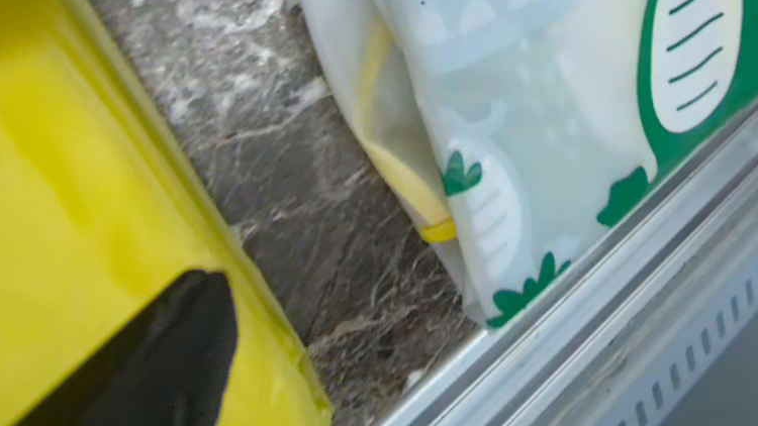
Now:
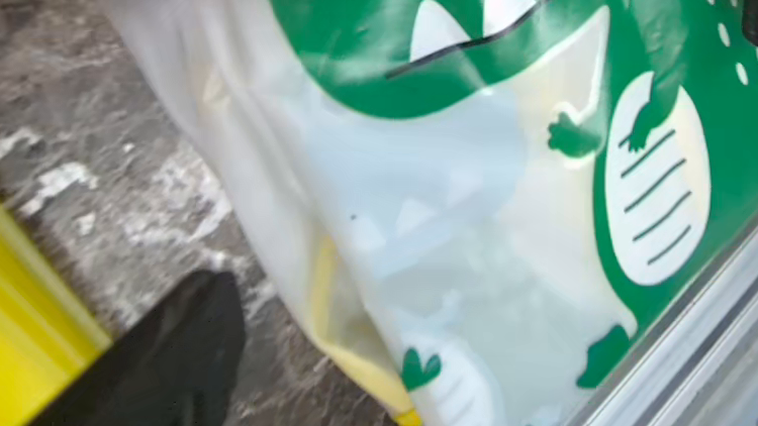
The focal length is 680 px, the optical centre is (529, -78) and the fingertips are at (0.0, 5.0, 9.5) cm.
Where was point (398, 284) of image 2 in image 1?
[452, 84]
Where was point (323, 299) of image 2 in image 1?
[368, 100]
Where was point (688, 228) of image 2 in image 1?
[715, 84]
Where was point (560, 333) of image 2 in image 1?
[590, 164]
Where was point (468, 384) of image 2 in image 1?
[503, 198]
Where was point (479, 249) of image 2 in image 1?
[530, 63]
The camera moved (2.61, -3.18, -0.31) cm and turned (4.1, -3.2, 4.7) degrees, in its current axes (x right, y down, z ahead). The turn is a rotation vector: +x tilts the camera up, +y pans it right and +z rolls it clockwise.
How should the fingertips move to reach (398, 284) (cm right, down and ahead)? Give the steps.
Same point in image 1: (452, 84)
Lens distortion: small, but non-square pixels can throw off triangulation
Depth by eye ≈ 16.3 cm
Right of the camera ≈ -3.1 cm
Down from the camera ≈ 8.1 cm
Offset = (right, down, depth) - fingertips = (-3.1, 8.1, 16.3) - (0.0, 5.0, 9.5) = (-3.1, 3.1, 6.8) cm
Between the fingers? no
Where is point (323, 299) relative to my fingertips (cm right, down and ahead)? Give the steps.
Same point in image 1: (368, 100)
Lens distortion: small, but non-square pixels can throw off triangulation
Depth by eye ≈ 16.8 cm
Right of the camera ≈ -5.1 cm
Down from the camera ≈ 8.7 cm
Offset = (right, down, depth) - fingertips = (-5.1, 8.7, 16.8) - (0.0, 5.0, 9.5) = (-5.1, 3.7, 7.3) cm
Between the fingers? no
